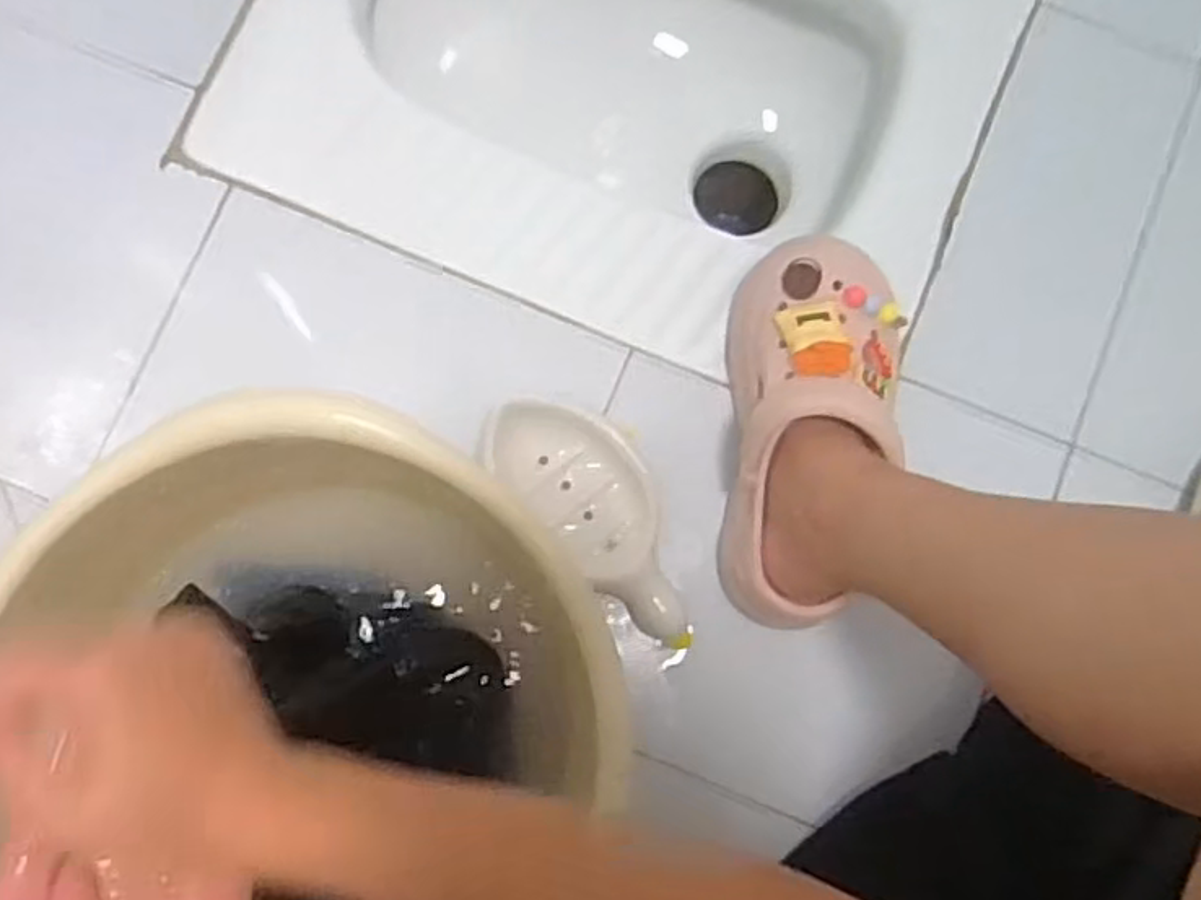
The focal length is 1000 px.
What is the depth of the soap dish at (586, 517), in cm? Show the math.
Opposite edges: (493, 413), (692, 637)
True span ≈ 19.1 cm
Apparent span = √((692 − 493)² + (637 − 413)²) = 300 px
Distance = focal length × true span / apparent span = 1000 × 19.1 / 300 = 63.7 cm
